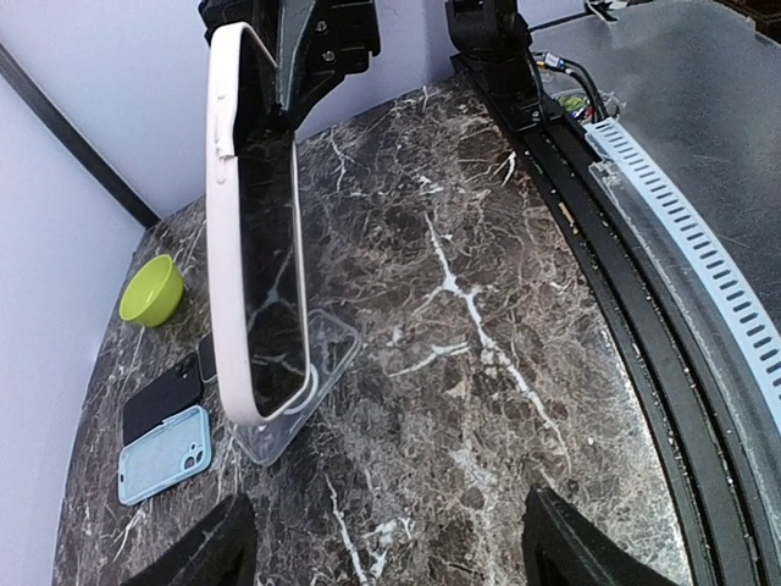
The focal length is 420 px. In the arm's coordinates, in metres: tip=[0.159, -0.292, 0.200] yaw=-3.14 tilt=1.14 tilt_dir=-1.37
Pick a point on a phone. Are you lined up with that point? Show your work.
Phone: pixel (175, 451)
Going straight down, the gripper lands at: (508, 548)
Gap right in the image ≈ -0.329 m
Gap up in the image ≈ 0.102 m
Image right, in the arm's axes = (cos(yaw), sin(yaw)) = (cos(-3.14), sin(-3.14)) = (-1.000, -0.002)
Image up, in the arm's axes = (-sin(yaw), cos(yaw)) = (0.002, -1.000)
Move = gap right * image right + gap up * image up = -0.329 * (-1.000, -0.002) + 0.102 * (0.002, -1.000) = (0.329, -0.101) m
Goal = tip + move = (0.159, -0.292) + (0.329, -0.101) = (0.488, -0.393) m
Length of the move = sqrt(0.329^2 + (-0.101)^2) = 0.344 m
Lined up (within 0.02 m)? 0.344 >= 0.02, so no
